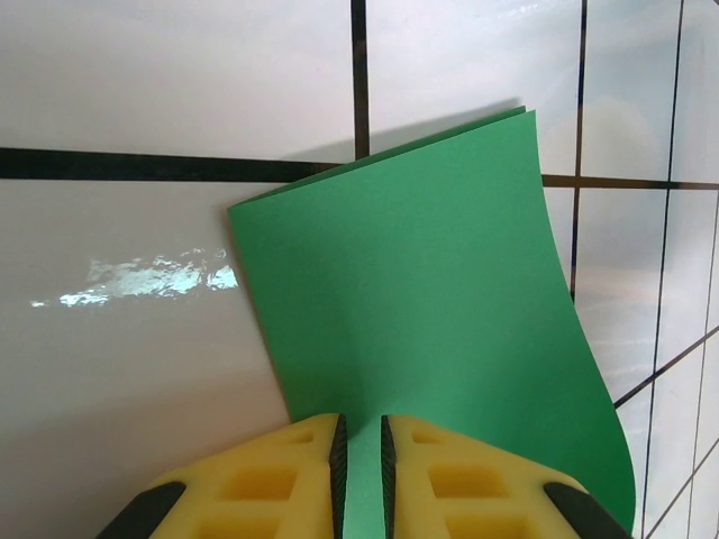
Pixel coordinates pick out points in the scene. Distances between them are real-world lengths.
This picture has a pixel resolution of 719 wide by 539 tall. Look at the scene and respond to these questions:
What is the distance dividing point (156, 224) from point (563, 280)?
0.13m

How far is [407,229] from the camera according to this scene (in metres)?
0.10

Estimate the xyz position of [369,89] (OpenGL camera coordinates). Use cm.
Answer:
(0.2, 3.8, -9.3)

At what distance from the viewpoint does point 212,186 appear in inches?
2.92

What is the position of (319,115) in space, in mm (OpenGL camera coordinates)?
(-7, 30, -86)

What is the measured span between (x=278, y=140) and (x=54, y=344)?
48 millimetres

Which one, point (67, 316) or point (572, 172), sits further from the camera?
point (572, 172)

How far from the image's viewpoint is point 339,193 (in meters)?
0.09

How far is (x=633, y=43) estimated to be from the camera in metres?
0.18

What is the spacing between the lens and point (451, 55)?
0.11 meters

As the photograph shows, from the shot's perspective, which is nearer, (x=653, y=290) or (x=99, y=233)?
(x=99, y=233)

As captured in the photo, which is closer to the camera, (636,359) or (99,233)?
(99,233)

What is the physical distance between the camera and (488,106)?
0.392 feet

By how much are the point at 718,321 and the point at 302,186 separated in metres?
0.36

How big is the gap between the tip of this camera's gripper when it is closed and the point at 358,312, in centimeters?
2.6

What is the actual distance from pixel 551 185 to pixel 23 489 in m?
0.15

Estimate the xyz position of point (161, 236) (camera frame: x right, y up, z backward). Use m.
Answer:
(-0.031, 0.006, -0.070)

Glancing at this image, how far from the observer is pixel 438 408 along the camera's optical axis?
0.12 meters

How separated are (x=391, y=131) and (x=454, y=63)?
28mm

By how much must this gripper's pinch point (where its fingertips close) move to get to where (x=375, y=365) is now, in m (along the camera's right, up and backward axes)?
(0.003, 0.013, -0.006)

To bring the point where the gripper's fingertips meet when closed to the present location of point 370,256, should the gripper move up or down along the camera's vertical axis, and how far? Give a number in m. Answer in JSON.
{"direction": "up", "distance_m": 0.037}

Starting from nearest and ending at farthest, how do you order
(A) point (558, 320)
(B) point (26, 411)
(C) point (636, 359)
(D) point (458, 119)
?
1. (B) point (26, 411)
2. (D) point (458, 119)
3. (A) point (558, 320)
4. (C) point (636, 359)

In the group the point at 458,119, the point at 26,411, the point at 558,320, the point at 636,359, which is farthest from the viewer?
the point at 636,359

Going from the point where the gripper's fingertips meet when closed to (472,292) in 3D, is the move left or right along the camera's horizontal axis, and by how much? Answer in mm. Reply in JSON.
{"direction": "right", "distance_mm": 29}

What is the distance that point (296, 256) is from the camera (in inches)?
3.31

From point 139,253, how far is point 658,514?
1.077ft

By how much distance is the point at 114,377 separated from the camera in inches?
2.65
